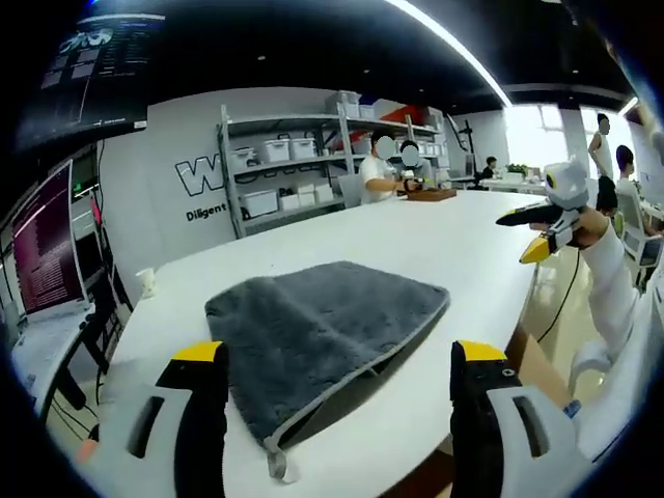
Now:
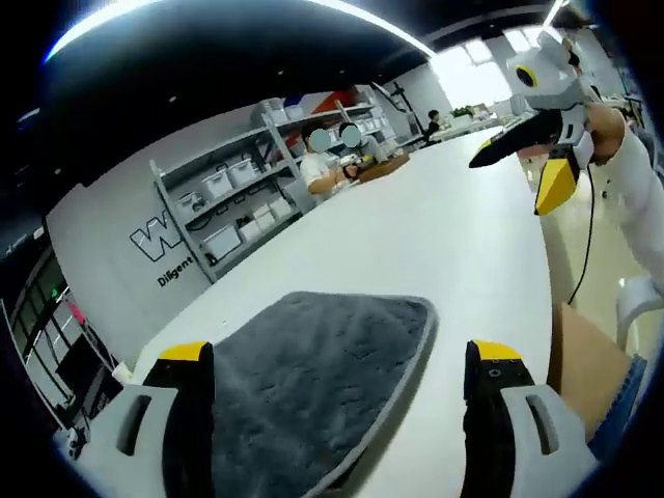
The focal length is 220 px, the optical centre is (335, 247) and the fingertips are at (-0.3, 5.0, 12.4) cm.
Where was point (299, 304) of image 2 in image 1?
[351, 269]
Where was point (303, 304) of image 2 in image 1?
[354, 270]
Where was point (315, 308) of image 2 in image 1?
[363, 275]
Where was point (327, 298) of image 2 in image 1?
[373, 271]
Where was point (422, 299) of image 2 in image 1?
[443, 288]
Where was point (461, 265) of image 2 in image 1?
[471, 280]
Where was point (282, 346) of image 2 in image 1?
[339, 289]
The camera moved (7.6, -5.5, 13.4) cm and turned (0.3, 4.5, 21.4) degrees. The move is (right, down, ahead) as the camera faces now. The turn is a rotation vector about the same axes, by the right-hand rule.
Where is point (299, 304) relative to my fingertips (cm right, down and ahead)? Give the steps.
Same point in image 1: (351, 269)
Lens distortion: small
With the camera's turn undone = (351, 269) rotated by (-0.3, -4.5, -21.4) degrees = (341, 266)
Shift in x = 341 - 299 = 42 px
Pixels from centre = 341 - 335 = 6 px
Depth = (focal length * move right - pixels from centre * move ahead) / shift = (220 * 7.6 - 6 * 13.4) / 42 = (1672 - 80.4) / 42 = 1591.6 / 42 = 37.9 cm
Right of the camera ~ -6.5 cm
Down from the camera ~ 10.1 cm
From the fingertips = (right, down, depth) - fingertips = (-6.5, 10.1, 37.9) - (-0.3, 5.0, 12.4) = (-6.2, 5.1, 25.5) cm
Between the fingers? no
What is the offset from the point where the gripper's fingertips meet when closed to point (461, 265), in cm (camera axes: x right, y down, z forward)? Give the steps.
Same point in image 1: (471, 280)
Lens distortion: too large to triangulate
Depth ~ 25.7 cm
Right of the camera ~ 16.6 cm
Down from the camera ~ 2.3 cm
From the fingertips = (right, down, depth) - fingertips = (16.6, 2.3, 25.7) - (-0.3, 5.0, 12.4) = (16.9, -2.7, 13.3) cm
Between the fingers? no
